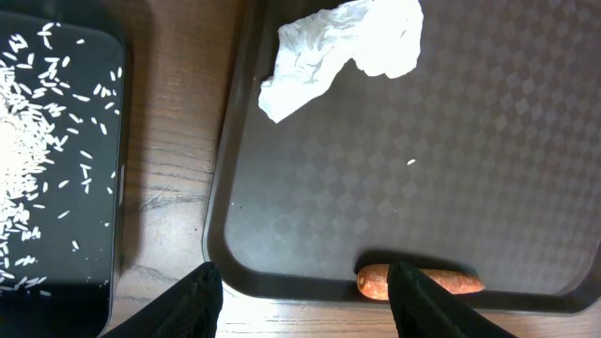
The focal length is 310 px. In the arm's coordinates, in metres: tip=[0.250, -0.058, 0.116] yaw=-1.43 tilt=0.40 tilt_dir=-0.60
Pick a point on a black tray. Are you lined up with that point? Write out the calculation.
Black tray: pixel (324, 207)
Spot straight below the gripper: (252, 188)
Gap right in the picture ≈ 0.053 m
Gap up in the picture ≈ -0.018 m
Picture right, in the arm's axes = (cos(yaw), sin(yaw)) = (cos(-1.43), sin(-1.43)) = (0.140, -0.990)
Picture up, in the arm's axes = (-sin(yaw), cos(yaw)) = (0.990, 0.140)
Move = gap right × picture right + gap up × picture up = 0.053 × (0.140, -0.990) + (-0.018) × (0.990, 0.140) = (-0.010, -0.055) m
Target = tip + move = (0.250, -0.058) + (-0.010, -0.055) = (0.240, -0.113) m
Length of the move = √((-0.010)² + (-0.055)²) = 0.056 m
Lined up (within 0.02 m)? 0.056 ≥ 0.02, so no
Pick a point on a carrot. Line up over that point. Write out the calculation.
Carrot: pixel (460, 283)
Spot straight below the gripper: (252, 188)
Gap right in the picture ≈ 0.172 m
Gap up in the picture ≈ -0.088 m
Picture right, in the arm's axes = (cos(yaw), sin(yaw)) = (cos(-1.43), sin(-1.43)) = (0.140, -0.990)
Picture up, in the arm's axes = (-sin(yaw), cos(yaw)) = (0.990, 0.140)
Move = gap right × picture right + gap up × picture up = 0.172 × (0.140, -0.990) + (-0.088) × (0.990, 0.140) = (-0.063, -0.183) m
Target = tip + move = (0.250, -0.058) + (-0.063, -0.183) = (0.187, -0.241) m
Length of the move = √((-0.063)² + (-0.183)²) = 0.194 m
Lined up before moving (within 0.02 m)? 0.194 ≥ 0.02, so no
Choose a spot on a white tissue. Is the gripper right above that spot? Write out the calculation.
White tissue: pixel (368, 32)
Spot straight below the gripper: (252, 188)
Gap right in the picture ≈ 0.064 m
Gap up in the picture ≈ 0.099 m
Picture right, in the arm's axes = (cos(yaw), sin(yaw)) = (cos(-1.43), sin(-1.43)) = (0.140, -0.990)
Picture up, in the arm's axes = (-sin(yaw), cos(yaw)) = (0.990, 0.140)
Move = gap right × picture right + gap up × picture up = 0.064 × (0.140, -0.990) + 0.099 × (0.990, 0.140) = (0.107, -0.049) m
Target = tip + move = (0.250, -0.058) + (0.107, -0.049) = (0.357, -0.107) m
Length of the move = √(0.107² + (-0.049)²) = 0.118 m
Lined up (within 0.02 m)? 0.118 ≥ 0.02, so no
